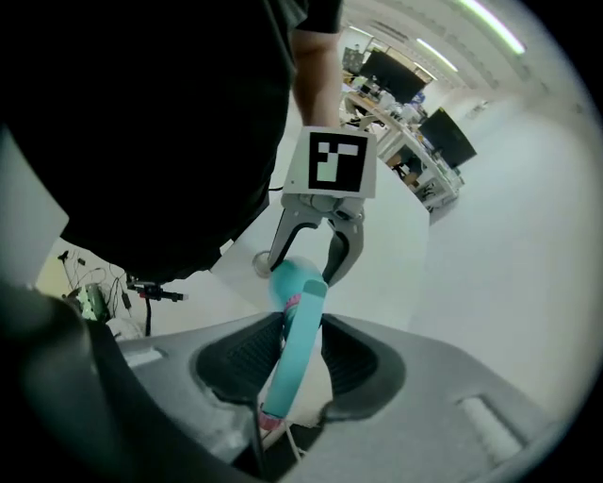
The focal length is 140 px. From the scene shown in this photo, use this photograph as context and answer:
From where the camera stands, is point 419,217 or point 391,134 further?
point 391,134

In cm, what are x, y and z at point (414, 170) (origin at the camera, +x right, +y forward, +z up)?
(146.2, 147.6, 95.4)

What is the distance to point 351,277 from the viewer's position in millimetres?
372

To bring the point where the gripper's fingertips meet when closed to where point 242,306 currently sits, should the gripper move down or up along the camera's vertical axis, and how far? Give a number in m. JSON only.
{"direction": "down", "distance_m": 0.413}

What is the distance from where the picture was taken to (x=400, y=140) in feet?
3.437

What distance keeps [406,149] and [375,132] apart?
3.147ft

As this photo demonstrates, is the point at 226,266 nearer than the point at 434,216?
Yes

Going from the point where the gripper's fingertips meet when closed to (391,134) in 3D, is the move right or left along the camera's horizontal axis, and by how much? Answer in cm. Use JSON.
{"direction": "right", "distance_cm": 90.3}

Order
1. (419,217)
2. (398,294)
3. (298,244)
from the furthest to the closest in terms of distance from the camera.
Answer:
(419,217) > (398,294) > (298,244)

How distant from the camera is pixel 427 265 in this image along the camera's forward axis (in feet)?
3.718

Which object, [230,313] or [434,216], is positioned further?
[434,216]

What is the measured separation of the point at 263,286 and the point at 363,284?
10.62 inches

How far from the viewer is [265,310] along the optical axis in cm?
28.8

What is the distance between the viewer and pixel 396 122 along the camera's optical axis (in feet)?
3.157

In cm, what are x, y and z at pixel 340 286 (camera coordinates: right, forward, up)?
(9.8, 35.5, -11.2)

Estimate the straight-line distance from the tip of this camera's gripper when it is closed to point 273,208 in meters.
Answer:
0.296

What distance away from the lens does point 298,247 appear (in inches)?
13.74

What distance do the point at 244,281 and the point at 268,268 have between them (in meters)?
0.059

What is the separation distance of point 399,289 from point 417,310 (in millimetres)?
941

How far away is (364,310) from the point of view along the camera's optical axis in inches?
14.04

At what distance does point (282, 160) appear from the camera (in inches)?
55.92

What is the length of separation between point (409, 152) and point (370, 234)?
6.060 feet

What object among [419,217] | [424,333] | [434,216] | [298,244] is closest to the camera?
[298,244]

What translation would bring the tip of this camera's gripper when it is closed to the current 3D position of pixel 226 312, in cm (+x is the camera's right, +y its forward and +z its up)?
(-54.1, 79.2, -44.9)

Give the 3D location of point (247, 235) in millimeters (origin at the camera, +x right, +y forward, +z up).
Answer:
(-130, 322, 18)

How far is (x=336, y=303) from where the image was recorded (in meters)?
0.339

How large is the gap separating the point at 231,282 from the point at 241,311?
83.8cm
